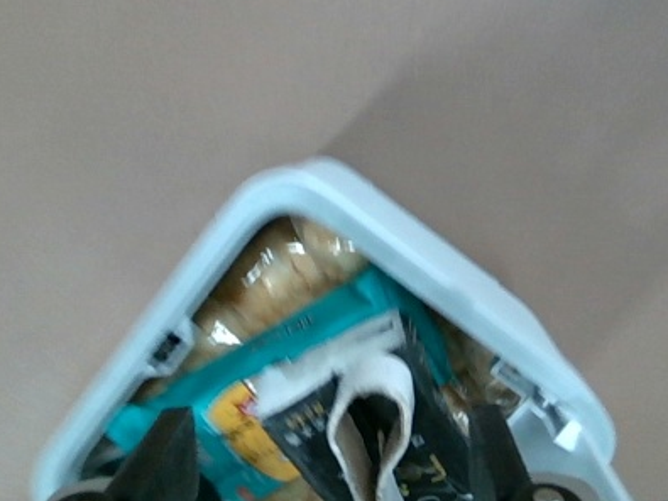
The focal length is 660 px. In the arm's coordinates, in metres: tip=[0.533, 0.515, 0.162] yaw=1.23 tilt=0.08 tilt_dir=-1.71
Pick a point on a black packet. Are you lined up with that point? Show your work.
Black packet: pixel (305, 432)
Going straight down, the gripper lands at: (345, 378)
Error right in the picture ≈ -0.012 m
Error up in the picture ≈ -0.016 m
Picture right, in the arm's axes = (cos(yaw), sin(yaw)) = (cos(1.23), sin(1.23)) = (0.334, 0.942)
Picture up, in the arm's axes = (-sin(yaw), cos(yaw)) = (-0.942, 0.334)
Move = error right · picture right + error up · picture up = -0.012 · (0.334, 0.942) + (-0.016) · (-0.942, 0.334) = (0.011, -0.017) m
Target = tip + move = (0.533, 0.515) + (0.011, -0.017) = (0.544, 0.498) m
Distance to move = √(0.011² + (-0.017)²) = 0.02025 m
Lined up (within 0.02 m)? 0.02025 ≥ 0.02, so no
